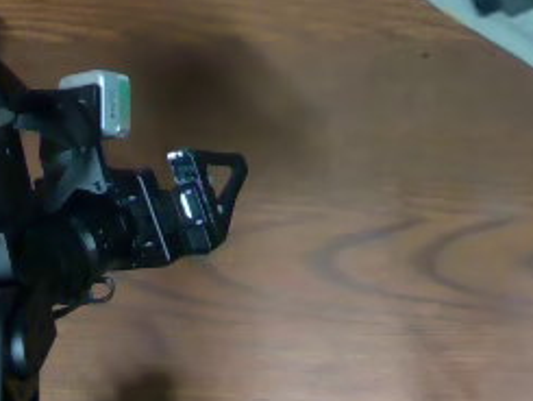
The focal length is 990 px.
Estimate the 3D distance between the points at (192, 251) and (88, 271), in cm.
6.8
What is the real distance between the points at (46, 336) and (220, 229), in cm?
14.2
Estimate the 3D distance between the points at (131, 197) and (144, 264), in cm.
4.7
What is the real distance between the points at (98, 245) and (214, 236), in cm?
7.1
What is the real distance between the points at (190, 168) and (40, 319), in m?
0.140
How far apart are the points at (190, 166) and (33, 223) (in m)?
0.099
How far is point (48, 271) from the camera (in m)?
0.576
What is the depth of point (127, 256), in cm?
63.9
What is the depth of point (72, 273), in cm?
59.2
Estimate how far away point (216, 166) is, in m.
0.660
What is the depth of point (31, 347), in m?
0.505
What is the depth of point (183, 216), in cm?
63.5
